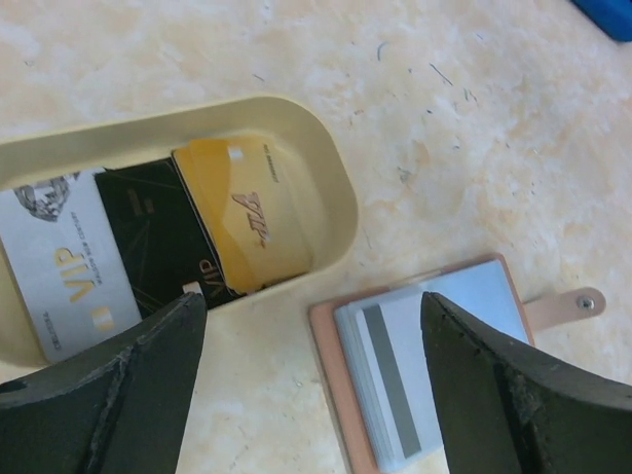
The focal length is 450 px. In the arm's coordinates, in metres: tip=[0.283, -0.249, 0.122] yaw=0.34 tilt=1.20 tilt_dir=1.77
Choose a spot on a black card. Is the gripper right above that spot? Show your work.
Black card: at (163, 244)
Going straight down, the gripper lands at: (246, 337)
Gap right in the image ≈ -0.049 m
Gap up in the image ≈ 0.044 m
Image right, in the arm's axes = (cos(yaw), sin(yaw)) = (cos(0.34), sin(0.34)) = (0.943, 0.333)
Image up, in the arm's axes = (-sin(yaw), cos(yaw)) = (-0.333, 0.943)
Move = gap right × image right + gap up × image up = -0.049 × (0.943, 0.333) + 0.044 × (-0.333, 0.943) = (-0.061, 0.025) m
New position = tip + move = (0.283, -0.249) + (-0.061, 0.025) = (0.222, -0.224) m
Distance to move = √((-0.061)² + 0.025²) = 0.066 m
Lined up (within 0.02 m)? 0.066 ≥ 0.02, so no
